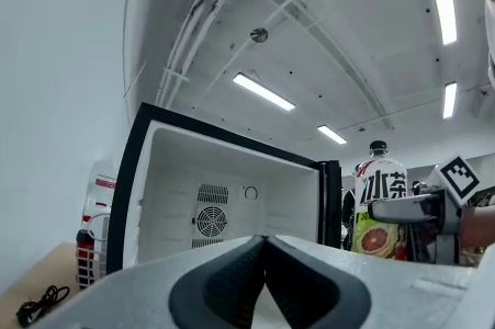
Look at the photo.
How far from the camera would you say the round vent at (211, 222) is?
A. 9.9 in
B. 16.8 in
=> B.
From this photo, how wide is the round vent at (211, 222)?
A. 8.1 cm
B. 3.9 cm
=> A.
